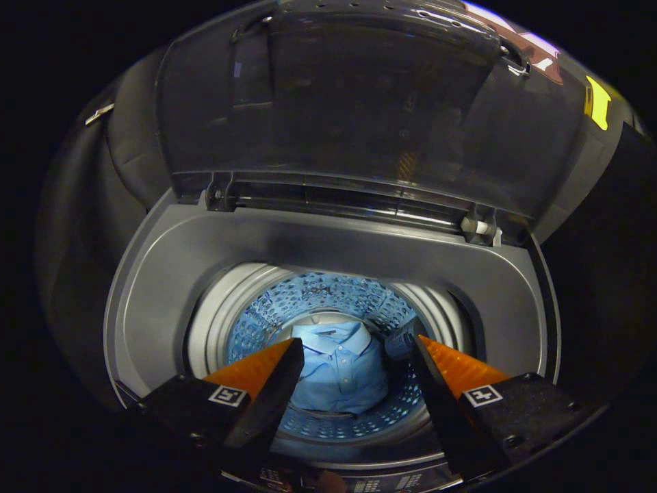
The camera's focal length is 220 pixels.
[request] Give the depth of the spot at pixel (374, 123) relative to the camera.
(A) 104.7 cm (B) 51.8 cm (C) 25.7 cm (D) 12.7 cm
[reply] D
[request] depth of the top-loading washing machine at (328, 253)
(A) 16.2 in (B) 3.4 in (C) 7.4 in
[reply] C
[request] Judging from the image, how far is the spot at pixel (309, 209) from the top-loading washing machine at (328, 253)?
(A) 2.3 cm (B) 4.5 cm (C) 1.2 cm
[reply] B
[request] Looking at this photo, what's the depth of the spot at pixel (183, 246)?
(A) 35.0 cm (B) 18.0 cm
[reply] B
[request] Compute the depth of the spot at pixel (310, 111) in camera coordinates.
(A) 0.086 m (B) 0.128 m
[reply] B
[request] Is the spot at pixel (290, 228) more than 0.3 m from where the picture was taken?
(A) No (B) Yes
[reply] A
